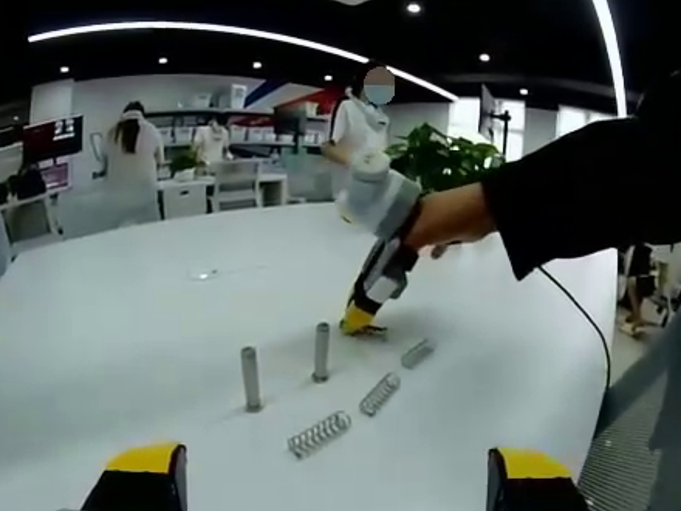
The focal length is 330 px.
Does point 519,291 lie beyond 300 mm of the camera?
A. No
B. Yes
B.
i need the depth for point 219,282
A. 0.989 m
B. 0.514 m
B.
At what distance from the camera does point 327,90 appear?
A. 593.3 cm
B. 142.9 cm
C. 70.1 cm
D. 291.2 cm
A.
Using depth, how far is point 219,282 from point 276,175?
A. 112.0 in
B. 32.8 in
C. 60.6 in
A.
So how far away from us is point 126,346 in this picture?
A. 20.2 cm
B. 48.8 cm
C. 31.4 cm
C.
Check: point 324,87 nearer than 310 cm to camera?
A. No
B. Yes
A.
